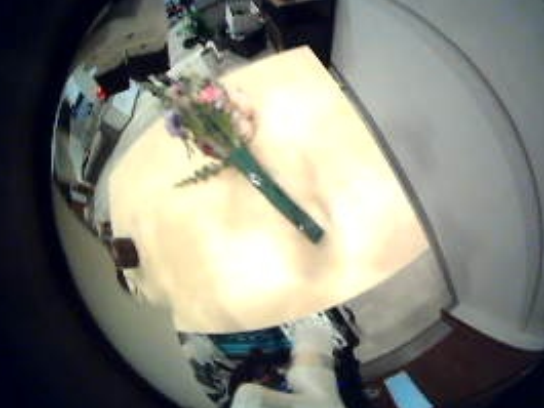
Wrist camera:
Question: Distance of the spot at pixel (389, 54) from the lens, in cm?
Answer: Approx. 37.2 cm

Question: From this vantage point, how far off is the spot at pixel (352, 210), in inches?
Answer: Approx. 12.6 in

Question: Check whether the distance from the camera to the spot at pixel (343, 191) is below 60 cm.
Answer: Yes

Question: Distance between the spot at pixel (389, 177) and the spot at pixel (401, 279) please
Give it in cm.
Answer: Approx. 108.6 cm

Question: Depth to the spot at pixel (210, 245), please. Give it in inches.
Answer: Approx. 16.6 in

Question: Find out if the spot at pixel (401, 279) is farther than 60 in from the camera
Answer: No

